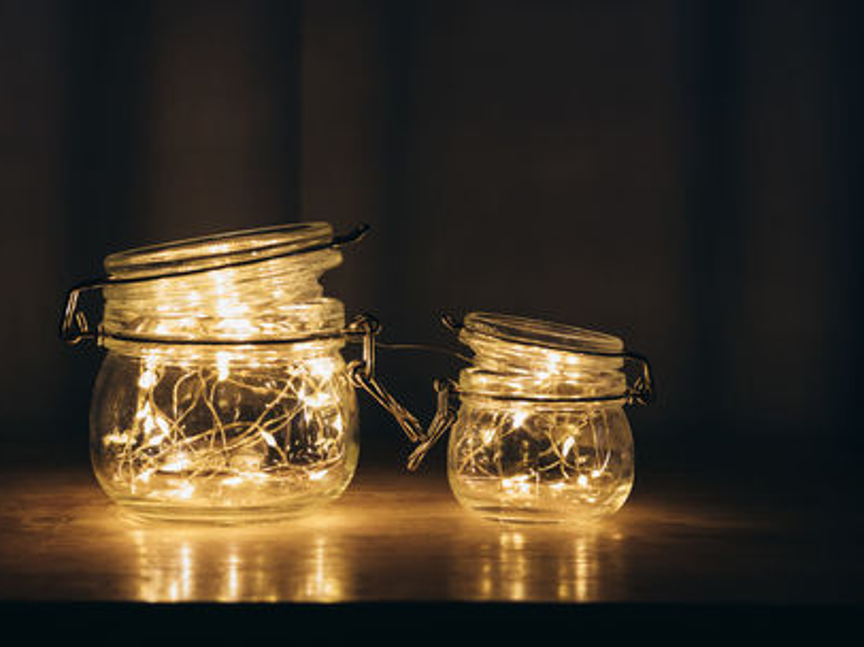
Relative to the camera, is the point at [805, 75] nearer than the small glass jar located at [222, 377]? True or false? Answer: False
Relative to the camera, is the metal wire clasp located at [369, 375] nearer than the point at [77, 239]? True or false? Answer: True
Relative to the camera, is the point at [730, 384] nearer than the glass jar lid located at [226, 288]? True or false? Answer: False
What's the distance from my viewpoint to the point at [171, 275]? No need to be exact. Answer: 72 cm
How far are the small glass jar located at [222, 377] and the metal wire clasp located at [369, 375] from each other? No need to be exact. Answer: 7 cm
